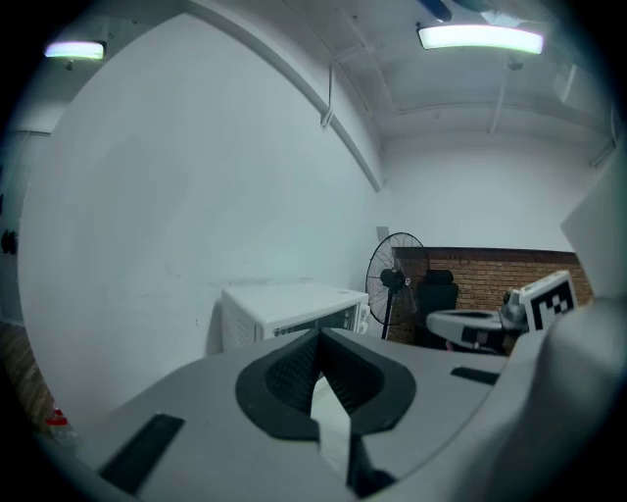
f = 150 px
- Depth of the spot at x=248, y=176 from the viewer? Answer in cm. Write numbers in words.
- Forty-six centimetres
- Figure out whether the spot at x=306, y=232 or the spot at x=361, y=125 is nearer the camera.
- The spot at x=306, y=232
- closer one? the spot at x=406, y=300 / the spot at x=312, y=205
- The spot at x=312, y=205
- What distance is the spot at x=340, y=191 from the camera at? Answer in cm. Write numbers in words.
- Ninety-seven centimetres
- If I'm looking through this camera, how far away is the spot at x=361, y=182? Answer in cm. Write numbers in words.
- One hundred thirty-one centimetres
- Estimate the real-world distance between the spot at x=312, y=205 and the spot at x=248, y=176. Answer in cm. Write numbers in words.
- Thirty-five centimetres
